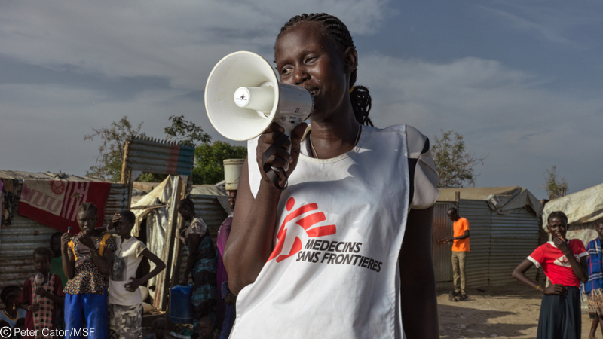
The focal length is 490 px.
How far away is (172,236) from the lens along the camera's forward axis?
320 inches

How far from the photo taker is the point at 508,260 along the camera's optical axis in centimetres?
1378

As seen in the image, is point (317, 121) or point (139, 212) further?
point (139, 212)

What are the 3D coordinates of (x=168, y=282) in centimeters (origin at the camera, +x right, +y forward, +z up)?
(-220, 804, -186)

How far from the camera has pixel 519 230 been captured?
14227 mm

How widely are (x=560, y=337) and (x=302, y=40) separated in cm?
526

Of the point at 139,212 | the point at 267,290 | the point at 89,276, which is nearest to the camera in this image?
the point at 267,290

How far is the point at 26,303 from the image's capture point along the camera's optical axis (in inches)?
212

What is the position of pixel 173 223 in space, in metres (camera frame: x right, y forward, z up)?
(-2.14, 8.17, -0.90)

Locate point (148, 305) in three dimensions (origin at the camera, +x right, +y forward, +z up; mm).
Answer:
(-2492, 7953, -2222)

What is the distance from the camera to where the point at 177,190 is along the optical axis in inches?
323

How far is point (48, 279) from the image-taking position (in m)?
5.27

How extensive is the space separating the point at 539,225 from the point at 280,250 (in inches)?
614

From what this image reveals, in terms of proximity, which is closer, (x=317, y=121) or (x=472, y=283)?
(x=317, y=121)

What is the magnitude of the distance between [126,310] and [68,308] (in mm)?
602

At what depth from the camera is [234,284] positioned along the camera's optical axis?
1225 millimetres

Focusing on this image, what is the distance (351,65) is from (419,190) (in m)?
0.40

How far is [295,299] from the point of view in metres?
1.13

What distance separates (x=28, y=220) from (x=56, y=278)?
1.84 meters

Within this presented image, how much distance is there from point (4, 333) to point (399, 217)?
18.9 ft

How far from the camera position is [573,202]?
34.5ft

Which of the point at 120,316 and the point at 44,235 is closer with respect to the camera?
the point at 120,316

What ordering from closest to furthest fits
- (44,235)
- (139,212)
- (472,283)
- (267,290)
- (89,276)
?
(267,290) → (89,276) → (44,235) → (139,212) → (472,283)
